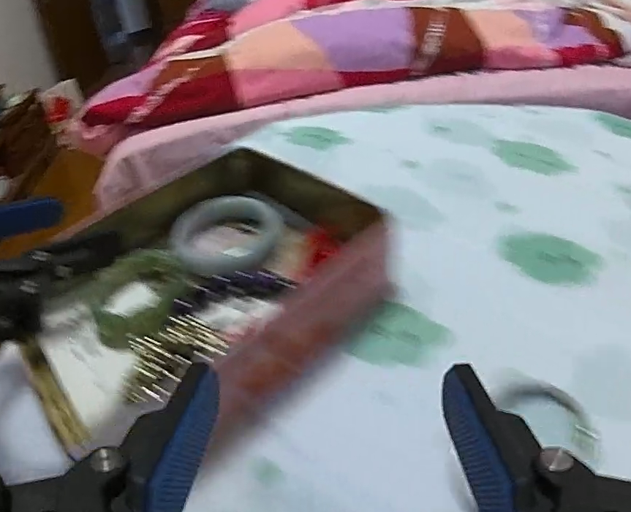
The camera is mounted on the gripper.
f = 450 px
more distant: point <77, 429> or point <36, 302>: Point <77, 429>
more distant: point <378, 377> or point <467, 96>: Point <467, 96>
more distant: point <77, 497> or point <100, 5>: Point <100, 5>
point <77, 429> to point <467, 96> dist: 912 mm
